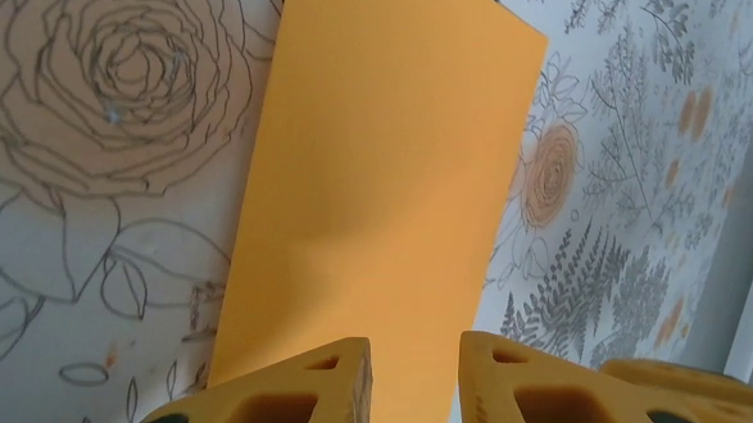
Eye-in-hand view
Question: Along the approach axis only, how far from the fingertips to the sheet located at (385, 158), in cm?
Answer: Estimated 3.5 centimeters.

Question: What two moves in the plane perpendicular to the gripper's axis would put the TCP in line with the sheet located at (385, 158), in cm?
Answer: It's 0.7 centimeters left and 2.5 centimeters up.

